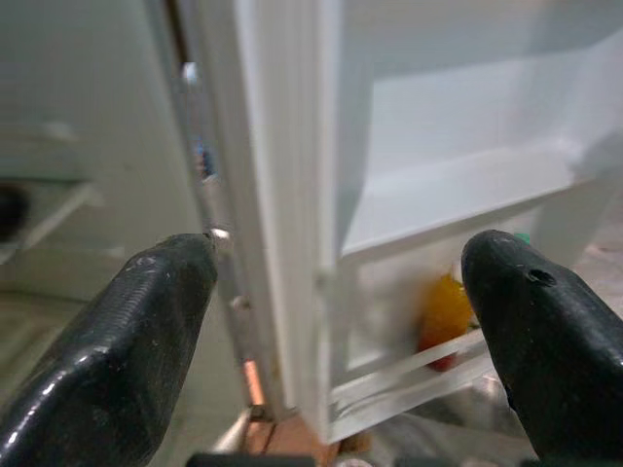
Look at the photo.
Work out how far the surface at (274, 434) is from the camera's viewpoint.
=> 64.6 centimetres
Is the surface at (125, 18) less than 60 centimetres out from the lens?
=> yes
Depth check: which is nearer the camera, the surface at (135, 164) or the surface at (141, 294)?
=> the surface at (141, 294)
